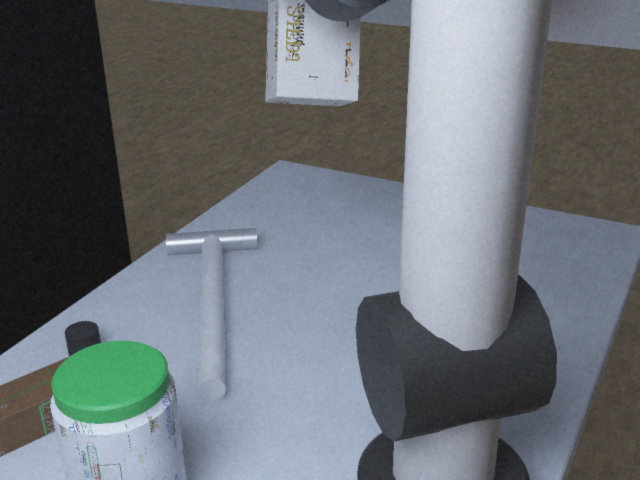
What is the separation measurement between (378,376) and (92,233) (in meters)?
0.980

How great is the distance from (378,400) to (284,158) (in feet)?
9.433

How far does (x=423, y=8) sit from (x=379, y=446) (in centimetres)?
35.9

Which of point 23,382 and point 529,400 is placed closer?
point 529,400

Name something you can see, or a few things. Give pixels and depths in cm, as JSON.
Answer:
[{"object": "hammer", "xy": [212, 297], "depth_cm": 88.6}, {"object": "jar", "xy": [117, 414], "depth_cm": 56.0}]

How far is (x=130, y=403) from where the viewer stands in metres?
0.562

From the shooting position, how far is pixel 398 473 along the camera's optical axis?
62.3 cm

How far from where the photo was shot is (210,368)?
77.5 cm

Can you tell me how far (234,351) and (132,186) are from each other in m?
2.459

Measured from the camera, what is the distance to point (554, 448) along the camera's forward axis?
70.9 centimetres

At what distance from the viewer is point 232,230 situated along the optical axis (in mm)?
1022

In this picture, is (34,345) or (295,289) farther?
(295,289)

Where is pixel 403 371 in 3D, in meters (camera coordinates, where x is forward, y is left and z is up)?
(0.528, -0.053, -0.083)

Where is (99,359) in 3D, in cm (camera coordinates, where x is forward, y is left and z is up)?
(60.4, 16.0, -8.7)

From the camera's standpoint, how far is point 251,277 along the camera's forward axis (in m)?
0.973

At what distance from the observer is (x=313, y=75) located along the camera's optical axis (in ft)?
2.516

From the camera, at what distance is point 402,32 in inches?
206.32

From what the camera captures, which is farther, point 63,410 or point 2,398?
point 2,398
